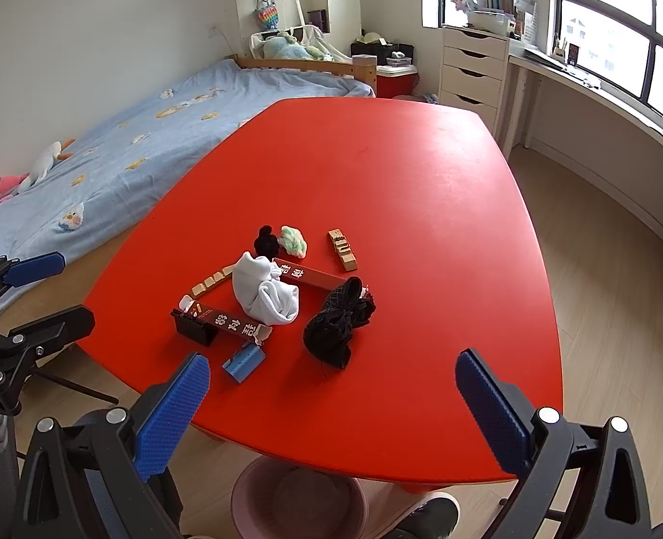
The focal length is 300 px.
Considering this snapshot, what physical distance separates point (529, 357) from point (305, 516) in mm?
533

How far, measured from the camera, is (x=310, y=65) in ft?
3.29

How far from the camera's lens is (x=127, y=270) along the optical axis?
304mm

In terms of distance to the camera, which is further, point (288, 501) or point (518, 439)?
point (288, 501)

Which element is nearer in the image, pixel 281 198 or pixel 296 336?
pixel 296 336

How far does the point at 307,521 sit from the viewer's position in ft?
1.41

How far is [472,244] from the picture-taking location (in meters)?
0.29

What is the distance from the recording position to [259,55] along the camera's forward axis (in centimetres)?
131.0

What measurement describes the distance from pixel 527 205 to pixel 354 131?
101.3 centimetres

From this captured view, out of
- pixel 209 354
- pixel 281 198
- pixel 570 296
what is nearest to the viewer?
pixel 209 354

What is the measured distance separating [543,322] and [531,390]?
7.1cm

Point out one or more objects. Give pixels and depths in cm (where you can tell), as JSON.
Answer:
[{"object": "white cloth", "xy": [264, 291], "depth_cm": 22.2}, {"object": "pink bin", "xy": [300, 517], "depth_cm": 43.9}, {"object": "black mesh wad", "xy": [338, 322]}]

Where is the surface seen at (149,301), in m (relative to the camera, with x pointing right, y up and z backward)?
(-0.192, -0.033, -0.270)

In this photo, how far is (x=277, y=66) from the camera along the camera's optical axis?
3.785 feet

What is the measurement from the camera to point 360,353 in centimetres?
22.4

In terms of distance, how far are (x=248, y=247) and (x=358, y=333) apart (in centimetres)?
15.5

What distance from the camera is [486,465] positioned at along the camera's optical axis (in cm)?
15.2

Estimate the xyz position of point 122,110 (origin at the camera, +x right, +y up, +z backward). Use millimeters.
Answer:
(-1178, 904, -1178)
